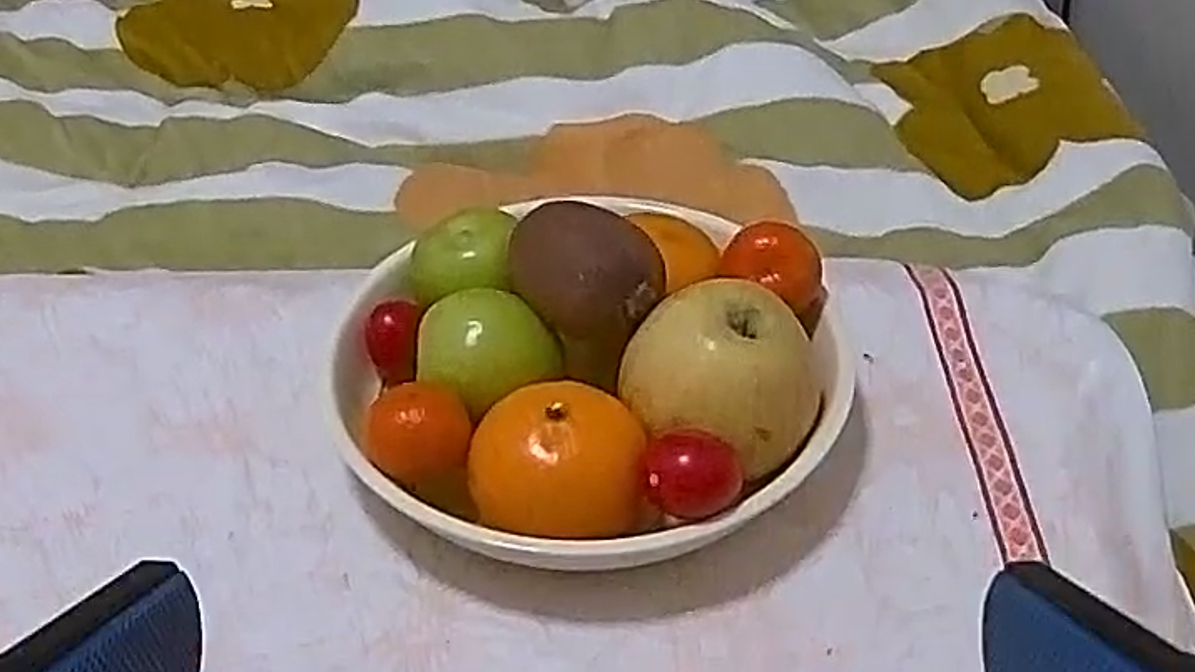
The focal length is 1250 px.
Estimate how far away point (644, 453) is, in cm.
40.6
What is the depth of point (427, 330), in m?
0.453
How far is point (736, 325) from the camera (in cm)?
43.1
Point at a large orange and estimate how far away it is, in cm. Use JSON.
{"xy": [557, 460], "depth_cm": 40.0}
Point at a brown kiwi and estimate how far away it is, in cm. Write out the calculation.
Position in the image: (585, 264)
Edge pixels: (549, 329), (616, 215)
Size in the image = sqrt((616 - 549)^2 + (329 - 215)^2) = 132 px
Real size: about 4.8 cm
Depth = focal length * real size / size in the image = 1250 * 4.8 / 132 = 45.5 cm
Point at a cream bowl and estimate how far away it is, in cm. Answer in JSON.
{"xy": [590, 544], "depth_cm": 39.0}
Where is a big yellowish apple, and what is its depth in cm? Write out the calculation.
Position in the image: (719, 381)
Edge pixels: (637, 331), (818, 410)
Size in the image = sqrt((818 - 637)^2 + (410 - 331)^2) = 197 px
Real size: about 6.8 cm
Depth = focal length * real size / size in the image = 1250 * 6.8 / 197 = 43.1 cm
